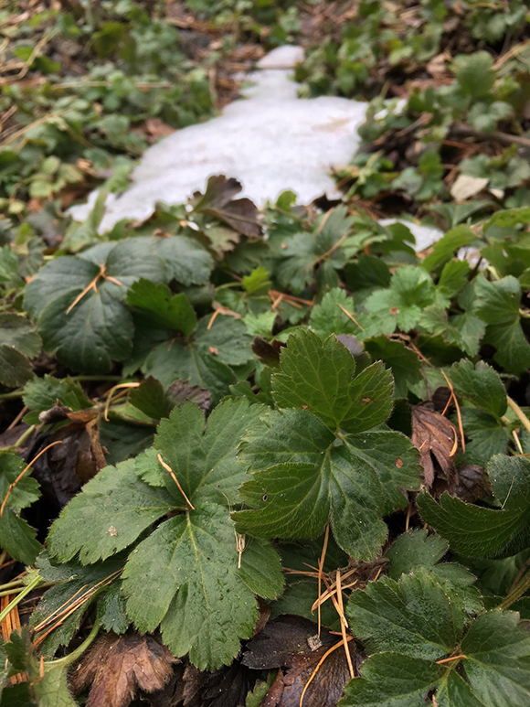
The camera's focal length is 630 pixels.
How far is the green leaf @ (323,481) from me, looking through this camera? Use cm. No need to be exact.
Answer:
22 cm or so.
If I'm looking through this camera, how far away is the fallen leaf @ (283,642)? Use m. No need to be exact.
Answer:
Depth: 0.21 m.
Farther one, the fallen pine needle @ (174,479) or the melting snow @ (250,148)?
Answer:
Looks like the melting snow.
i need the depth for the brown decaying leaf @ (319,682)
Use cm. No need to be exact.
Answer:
20 cm from the camera.
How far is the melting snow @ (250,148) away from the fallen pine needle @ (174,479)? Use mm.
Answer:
Close to 387 mm.
